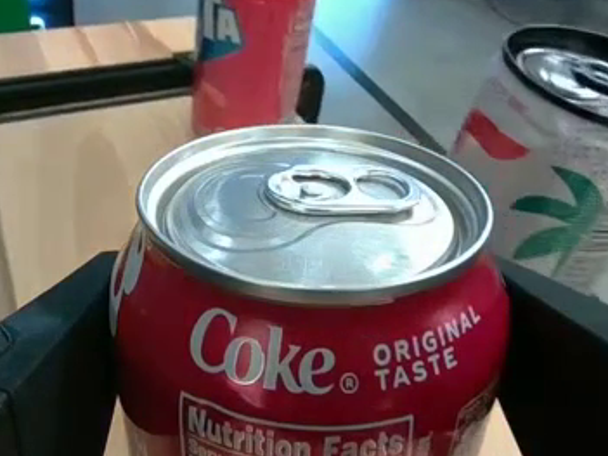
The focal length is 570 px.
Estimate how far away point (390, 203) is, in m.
0.084
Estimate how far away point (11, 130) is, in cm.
35.1
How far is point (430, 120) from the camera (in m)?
2.080
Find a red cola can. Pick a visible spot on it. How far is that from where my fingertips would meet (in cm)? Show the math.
Where the fingertips would meet: at (317, 283), depth ≈ 10.9 cm
Red cola can: at (310, 304), depth ≈ 6.9 cm
Ahead = object depth - fingertip depth = 6.9 - 10.9 = -4.0 cm
Right of the fingertips ≈ -0.5 cm
Down from the fingertips ≈ -0.4 cm
Total distance = √(ahead² + right² + down²) = √((-4.0)² + (-0.5)² + (-0.4)²) = 4.1 cm
